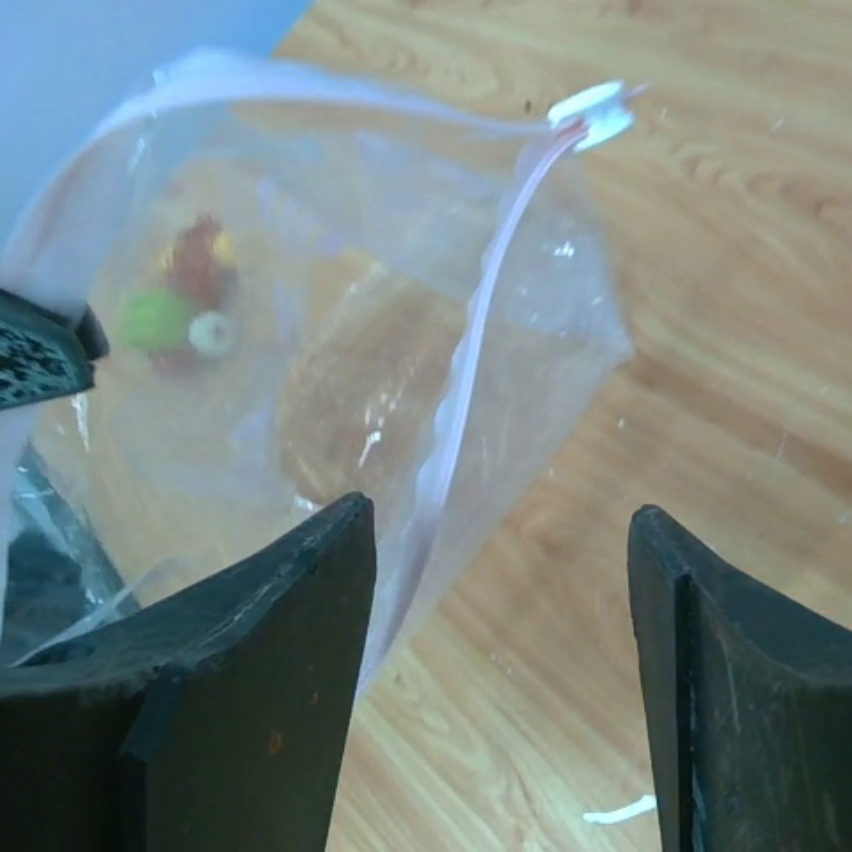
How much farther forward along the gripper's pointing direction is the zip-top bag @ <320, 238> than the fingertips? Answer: 12.6 inches.
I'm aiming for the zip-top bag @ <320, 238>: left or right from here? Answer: Left.
